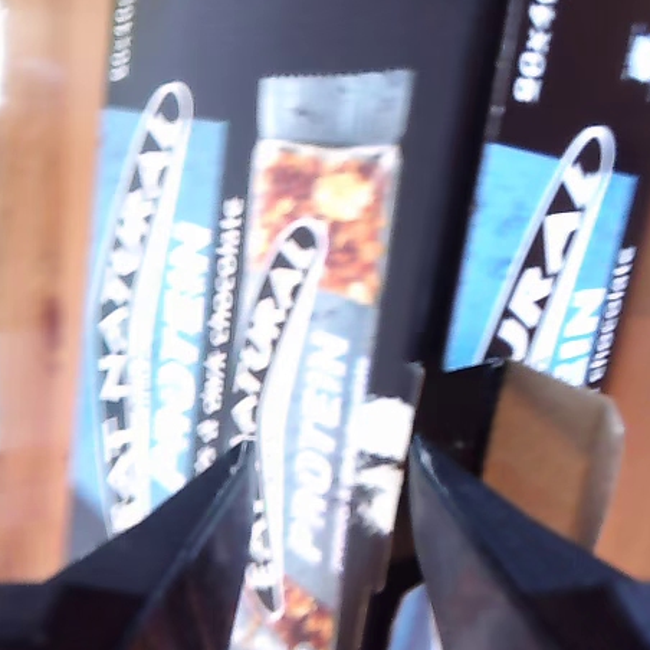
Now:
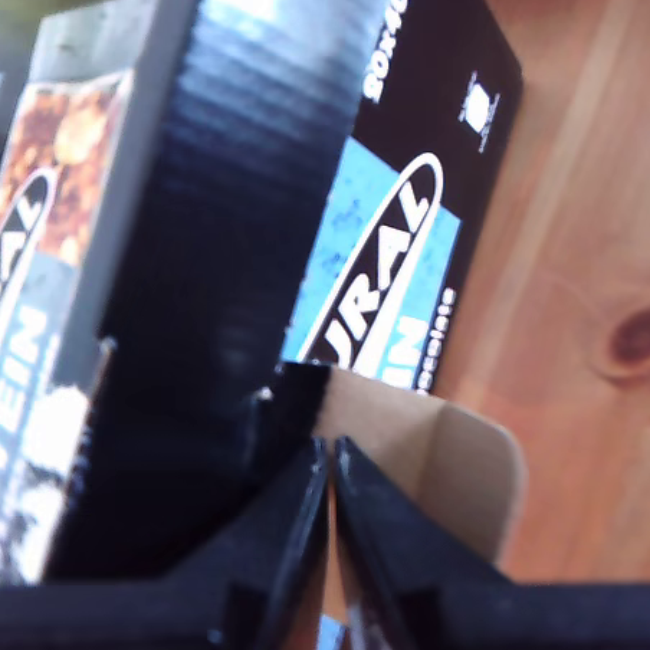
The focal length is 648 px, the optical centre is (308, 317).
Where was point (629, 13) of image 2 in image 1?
out of view
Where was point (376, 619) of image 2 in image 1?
on the gripper
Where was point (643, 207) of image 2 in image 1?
out of view
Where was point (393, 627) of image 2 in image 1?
on the gripper
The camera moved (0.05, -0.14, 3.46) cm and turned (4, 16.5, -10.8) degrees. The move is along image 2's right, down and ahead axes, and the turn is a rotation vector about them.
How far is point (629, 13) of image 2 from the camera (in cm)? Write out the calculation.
Same point in image 1: out of view, so can't triangulate
Estimated depth ≈ 17.5 cm
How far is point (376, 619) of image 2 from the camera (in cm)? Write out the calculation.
Same point in image 1: it moves with the camera, so can't triangulate
Estimated depth ≈ 8.8 cm
